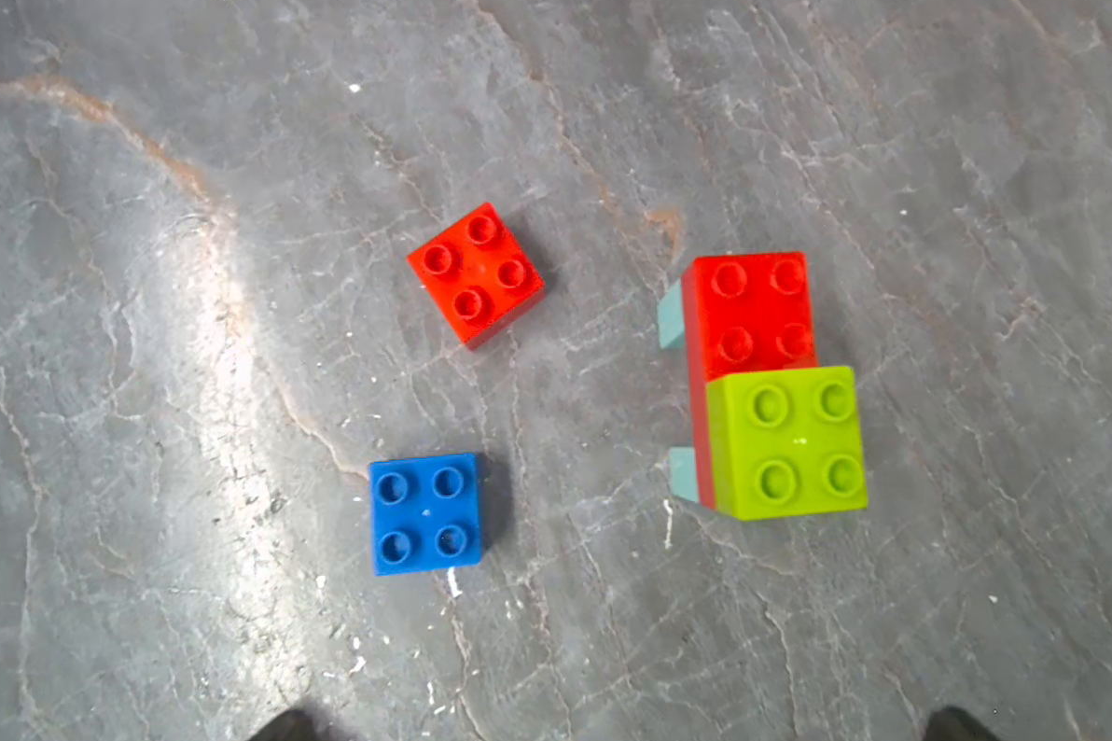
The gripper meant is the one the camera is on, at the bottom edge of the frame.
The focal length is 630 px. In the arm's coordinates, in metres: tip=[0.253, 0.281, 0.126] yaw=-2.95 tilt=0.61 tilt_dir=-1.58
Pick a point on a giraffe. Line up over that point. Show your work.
Giraffe: at (749, 311)
Going straight down, the gripper lands at: (582, 580)
Offset right in the image ≈ 0.040 m
Offset up in the image ≈ 0.075 m
Image right, in the arm's axes = (cos(yaw), sin(yaw)) = (cos(-2.95), sin(-2.95)) = (-0.982, -0.190)
Image up, in the arm's axes = (-sin(yaw), cos(yaw)) = (0.190, -0.982)
Move = offset right × image right + offset up × image up = 0.040 × (-0.982, -0.190) + 0.075 × (0.190, -0.982) = (-0.025, -0.081) m
Target = tip + move = (0.253, 0.281) + (-0.025, -0.081) = (0.228, 0.200) m
Distance to move = √((-0.025)² + (-0.081)²) = 0.085 m
Lined up to begin with (within 0.02 m)? 0.085 ≥ 0.02, so no
